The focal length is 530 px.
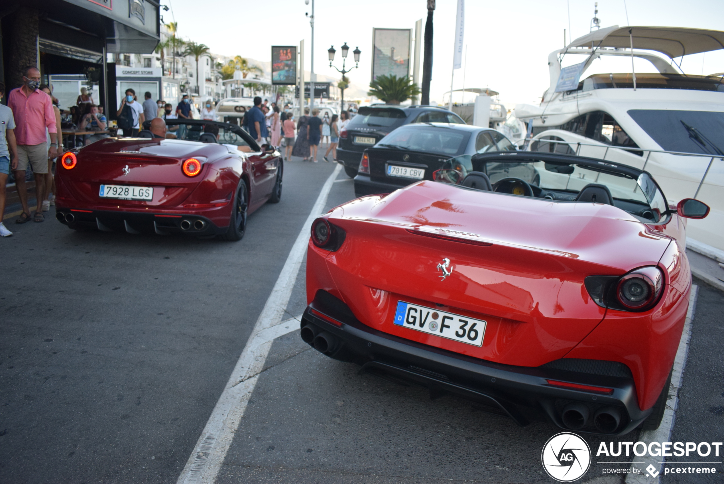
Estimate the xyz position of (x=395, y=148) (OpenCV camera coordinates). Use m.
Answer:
(0.49, -1.38, 7.80)

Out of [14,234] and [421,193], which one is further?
[14,234]

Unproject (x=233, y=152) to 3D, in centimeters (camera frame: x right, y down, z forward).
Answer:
(-150, -105, 616)

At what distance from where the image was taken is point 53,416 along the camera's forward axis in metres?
2.51

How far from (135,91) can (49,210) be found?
72.4 feet

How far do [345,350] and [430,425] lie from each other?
0.58 m

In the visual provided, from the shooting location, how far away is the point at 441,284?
7.55 ft

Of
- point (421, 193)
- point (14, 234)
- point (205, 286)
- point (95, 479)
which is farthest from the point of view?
point (14, 234)

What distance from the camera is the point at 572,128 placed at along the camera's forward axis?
12734 millimetres

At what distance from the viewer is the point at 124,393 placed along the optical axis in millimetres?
2752

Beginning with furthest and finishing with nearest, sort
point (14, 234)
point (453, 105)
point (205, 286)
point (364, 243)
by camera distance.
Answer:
point (453, 105) → point (14, 234) → point (205, 286) → point (364, 243)

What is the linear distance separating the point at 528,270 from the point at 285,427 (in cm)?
136

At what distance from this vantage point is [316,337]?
2629 mm

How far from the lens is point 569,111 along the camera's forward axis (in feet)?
41.9

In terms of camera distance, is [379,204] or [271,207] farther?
[271,207]

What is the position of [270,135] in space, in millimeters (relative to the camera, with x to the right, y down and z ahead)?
(-3317, -3842, 19031)

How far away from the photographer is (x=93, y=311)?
3811mm

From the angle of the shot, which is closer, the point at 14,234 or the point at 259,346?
the point at 259,346

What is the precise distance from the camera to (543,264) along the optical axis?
2158 millimetres

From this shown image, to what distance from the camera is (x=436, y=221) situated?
2.60 metres

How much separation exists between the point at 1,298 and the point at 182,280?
1.32m

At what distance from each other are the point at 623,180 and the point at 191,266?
12.4ft

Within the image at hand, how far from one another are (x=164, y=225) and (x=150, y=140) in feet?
3.73
